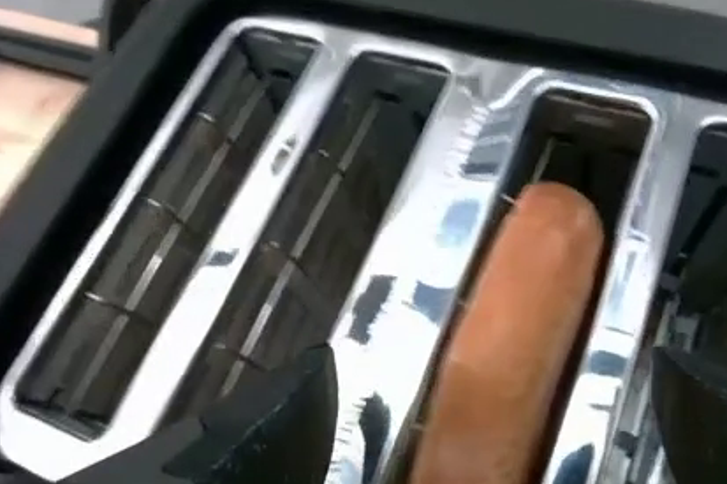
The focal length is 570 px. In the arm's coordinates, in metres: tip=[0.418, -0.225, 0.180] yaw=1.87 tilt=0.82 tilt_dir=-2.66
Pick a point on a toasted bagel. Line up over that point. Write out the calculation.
Toasted bagel: pixel (500, 375)
Spot straight below the gripper: (495, 371)
Offset right in the picture: about 0.001 m
Offset up in the picture: about 0.000 m
Picture right, in the arm's axes = (cos(yaw), sin(yaw)) = (cos(1.87), sin(1.87)) = (-0.295, 0.956)
Picture up, in the arm's axes = (-sin(yaw), cos(yaw)) = (-0.956, -0.295)
Move = offset right * picture right + offset up * picture up = 0.001 * (-0.295, 0.956) + 0.000 * (-0.956, -0.295) = (0.000, 0.001) m
Target = tip + move = (0.418, -0.225) + (0.000, 0.001) = (0.418, -0.224) m
Length of the move = sqrt(0.000^2 + 0.001^2) = 0.001 m
Already lined up (within 0.02 m)? 0.001 < 0.02, so yes
